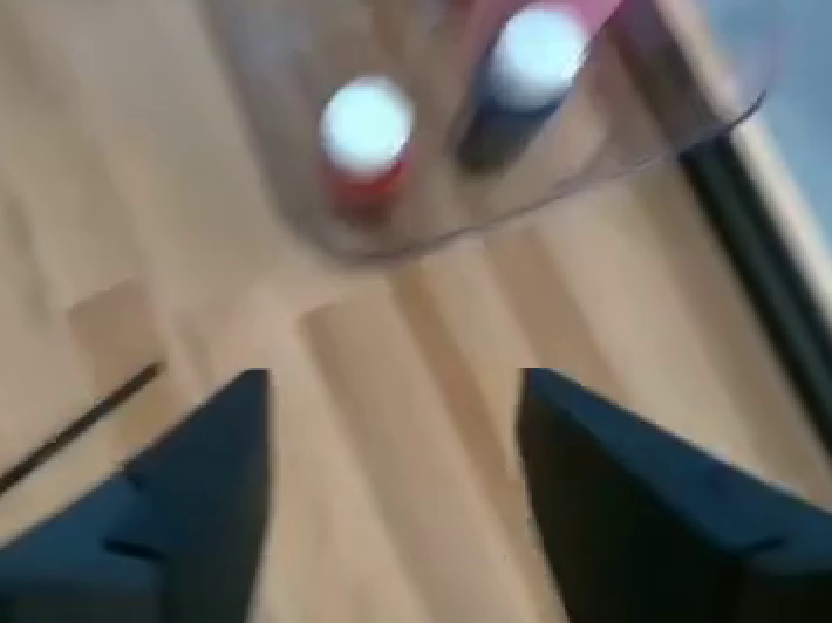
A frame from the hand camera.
gripper-frame in-plane TCP move to the white cap at column 369, row 113 - left: 0.0 inches, then up: 0.7 inches
the white cap at column 369, row 113 forward distance from tips along the gripper's pointing direction - 5.6 inches
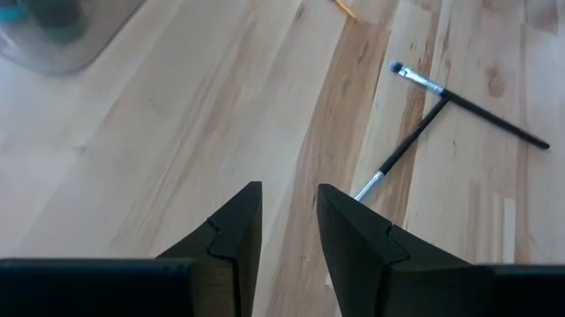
gripper-frame in-plane TCP move to the thin dark paintbrush at column 342, row 3 - right: 2.5 inches, then up: 3.4 inches
the thin dark paintbrush at column 342, row 3 forward distance from tips along the gripper's pointing direction - 8.7 inches
